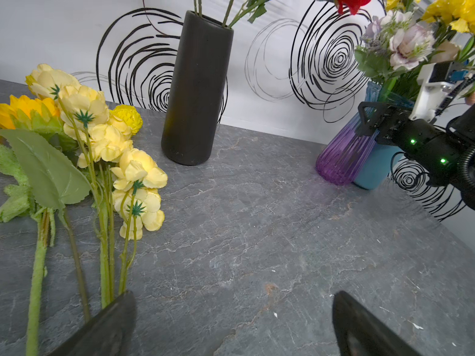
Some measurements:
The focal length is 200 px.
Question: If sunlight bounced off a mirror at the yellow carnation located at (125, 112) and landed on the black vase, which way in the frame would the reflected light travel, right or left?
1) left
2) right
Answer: 2) right

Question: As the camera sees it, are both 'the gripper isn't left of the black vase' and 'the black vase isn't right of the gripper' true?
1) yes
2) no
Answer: 1) yes

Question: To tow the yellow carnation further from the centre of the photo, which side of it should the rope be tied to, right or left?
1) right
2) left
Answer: 2) left

